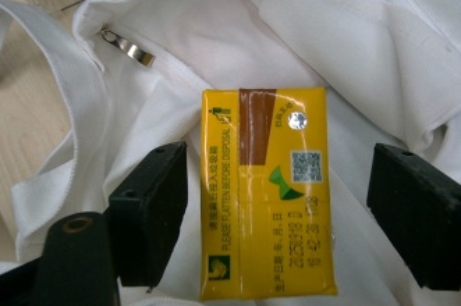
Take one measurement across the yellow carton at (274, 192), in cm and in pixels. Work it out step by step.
Physical size ≈ 3.8 cm
Opposite edges: (202, 194), (327, 192)
Size in the image = √((327 − 202)² + (194 − 192)²) = 125 px
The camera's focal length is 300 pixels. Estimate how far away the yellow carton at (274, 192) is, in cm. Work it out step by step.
Depth = focal length × physical size ÷ size in the image = 300 × 3.8 ÷ 125 = 9.1 cm
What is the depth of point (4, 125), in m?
0.20
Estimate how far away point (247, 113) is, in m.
0.10
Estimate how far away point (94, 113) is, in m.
0.15
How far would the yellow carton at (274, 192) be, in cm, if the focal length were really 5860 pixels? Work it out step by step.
Depth = focal length × physical size ÷ size in the image = 5860 × 3.8 ÷ 125 = 178.1 cm
